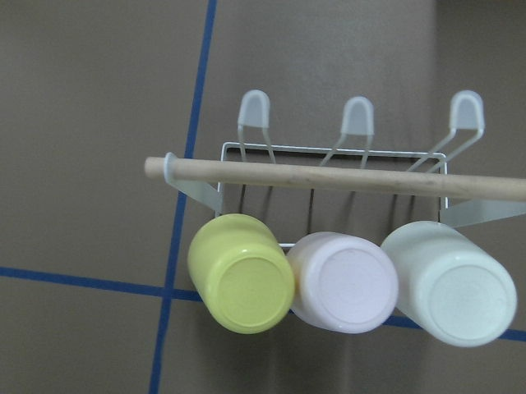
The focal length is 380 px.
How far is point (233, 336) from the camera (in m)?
0.387
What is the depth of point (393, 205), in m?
0.388
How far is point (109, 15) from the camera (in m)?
0.486
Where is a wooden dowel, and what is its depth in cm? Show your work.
Location: (285, 176)
Edges: (347, 190), (348, 169)
Size in pixels = sqrt((348 - 347)^2 + (190 - 169)^2) = 21 px
Physical size: about 1.3 cm
Depth = focal length * physical size / size in pixels = 380 * 1.3 / 21 = 23.5 cm
